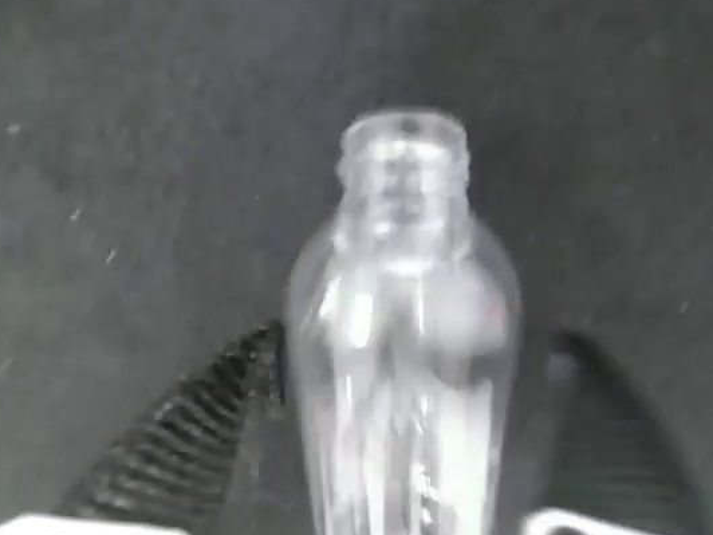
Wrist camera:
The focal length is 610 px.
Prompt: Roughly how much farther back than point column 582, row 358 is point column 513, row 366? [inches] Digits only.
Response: 1.2

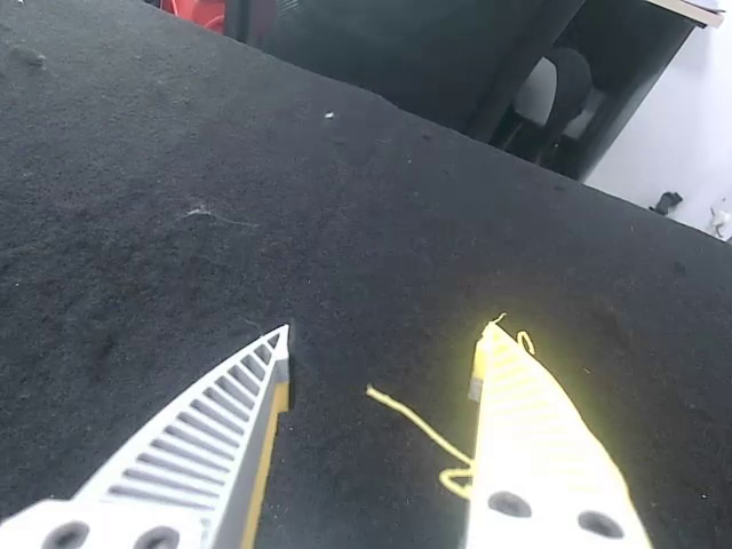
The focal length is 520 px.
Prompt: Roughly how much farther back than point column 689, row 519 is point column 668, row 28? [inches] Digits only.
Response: 49.9

